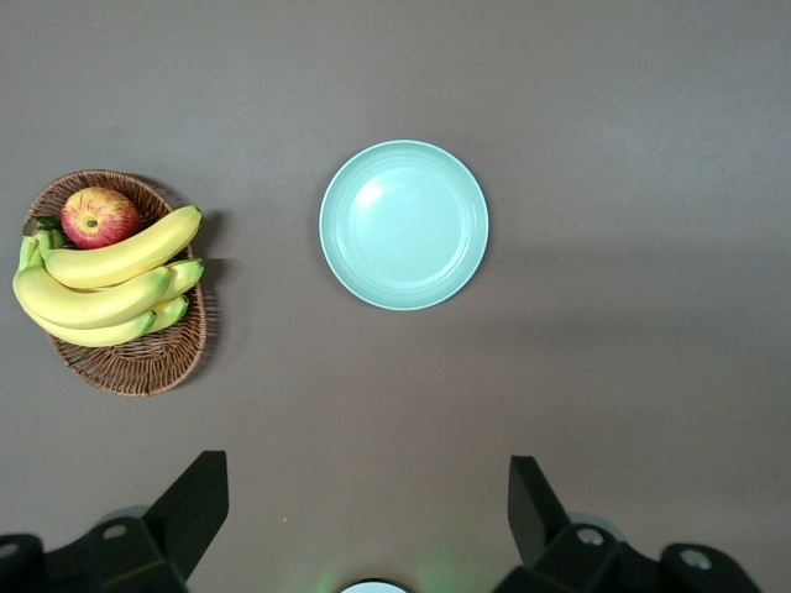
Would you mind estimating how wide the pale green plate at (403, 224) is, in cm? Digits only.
20.0
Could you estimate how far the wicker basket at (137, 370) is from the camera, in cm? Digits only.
61.8
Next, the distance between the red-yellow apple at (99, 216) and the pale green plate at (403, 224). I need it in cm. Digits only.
33.9
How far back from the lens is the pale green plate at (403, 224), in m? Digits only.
0.578
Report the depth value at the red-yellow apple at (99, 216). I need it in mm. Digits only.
521
